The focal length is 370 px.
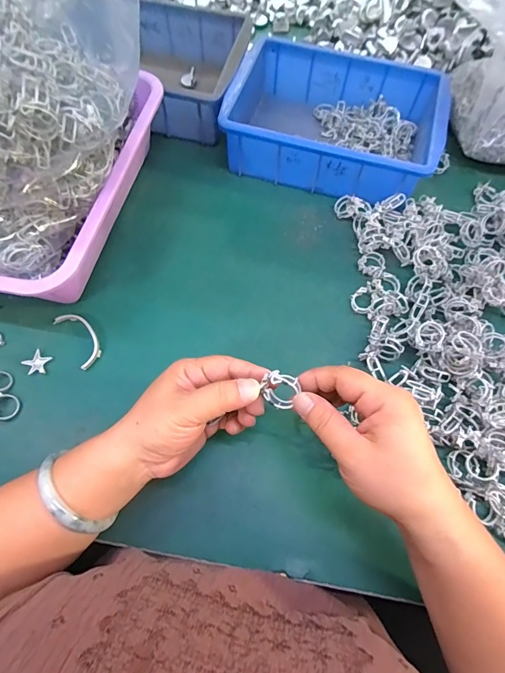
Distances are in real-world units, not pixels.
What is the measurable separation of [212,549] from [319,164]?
0.399 metres

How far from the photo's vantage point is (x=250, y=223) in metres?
0.443

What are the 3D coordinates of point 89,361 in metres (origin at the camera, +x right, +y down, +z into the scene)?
(-0.156, 0.024, 0.358)

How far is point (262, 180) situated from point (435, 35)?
32.7 centimetres

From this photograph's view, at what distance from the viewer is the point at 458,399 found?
0.338m

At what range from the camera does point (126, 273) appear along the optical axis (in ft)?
1.320

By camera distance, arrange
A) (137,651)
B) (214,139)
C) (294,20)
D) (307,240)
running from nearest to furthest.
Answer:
(137,651) → (307,240) → (214,139) → (294,20)

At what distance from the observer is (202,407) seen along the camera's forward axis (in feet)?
0.821

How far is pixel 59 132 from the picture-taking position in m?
0.268

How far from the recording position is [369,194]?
17.00 inches

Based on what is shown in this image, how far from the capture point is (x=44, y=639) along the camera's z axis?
0.180 m

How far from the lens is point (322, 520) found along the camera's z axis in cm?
31.3

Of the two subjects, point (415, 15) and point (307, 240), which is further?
point (415, 15)

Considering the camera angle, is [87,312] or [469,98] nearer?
[87,312]

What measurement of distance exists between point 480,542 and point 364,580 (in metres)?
0.120

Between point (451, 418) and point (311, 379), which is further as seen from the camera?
point (451, 418)

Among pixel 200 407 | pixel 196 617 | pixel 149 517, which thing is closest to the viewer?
pixel 196 617

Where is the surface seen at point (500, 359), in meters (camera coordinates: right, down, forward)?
(0.230, 0.021, 0.348)

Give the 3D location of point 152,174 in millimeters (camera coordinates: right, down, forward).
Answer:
(-126, -203, 469)

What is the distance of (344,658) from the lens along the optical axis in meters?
0.198

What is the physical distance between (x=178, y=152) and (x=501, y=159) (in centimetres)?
40.2

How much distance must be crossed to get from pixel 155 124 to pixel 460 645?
580mm

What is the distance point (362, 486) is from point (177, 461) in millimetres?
132
